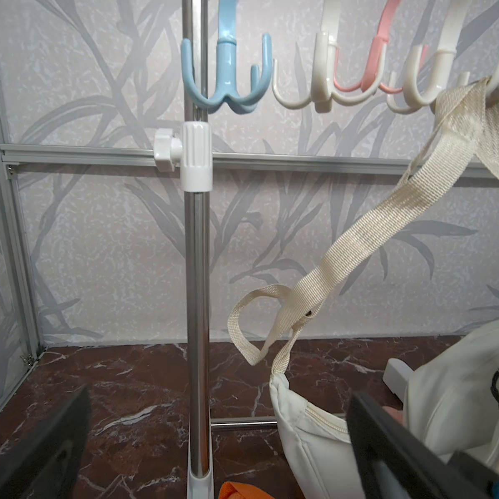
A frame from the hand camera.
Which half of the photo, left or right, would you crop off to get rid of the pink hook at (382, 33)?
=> right
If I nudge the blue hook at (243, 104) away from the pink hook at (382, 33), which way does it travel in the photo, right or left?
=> left
